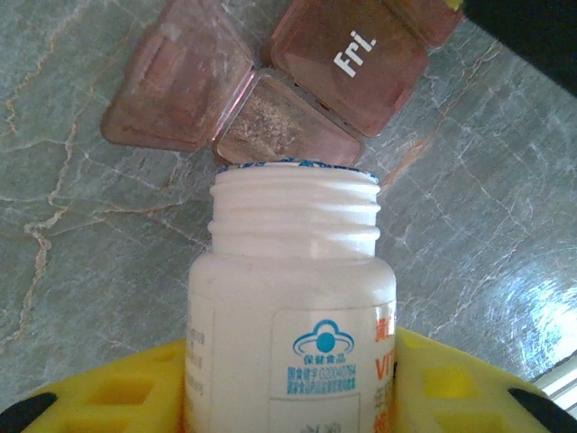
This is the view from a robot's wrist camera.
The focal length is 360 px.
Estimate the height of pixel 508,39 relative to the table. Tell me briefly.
Relative to the table, the height of pixel 508,39 is 0.056 m.
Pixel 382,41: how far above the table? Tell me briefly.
Measured up from the table, pixel 382,41 is at 0.023 m.
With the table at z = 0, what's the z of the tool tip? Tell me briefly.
The tool tip's height over the table is 0.045 m.
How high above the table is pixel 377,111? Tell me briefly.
Measured up from the table, pixel 377,111 is at 0.022 m.
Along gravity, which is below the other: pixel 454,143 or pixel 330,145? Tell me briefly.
The one that's lower is pixel 454,143.
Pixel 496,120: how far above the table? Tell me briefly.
Pixel 496,120 is 0.000 m above the table.
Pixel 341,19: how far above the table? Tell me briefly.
Relative to the table, the height of pixel 341,19 is 0.023 m.
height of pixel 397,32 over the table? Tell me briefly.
Relative to the table, the height of pixel 397,32 is 0.023 m.
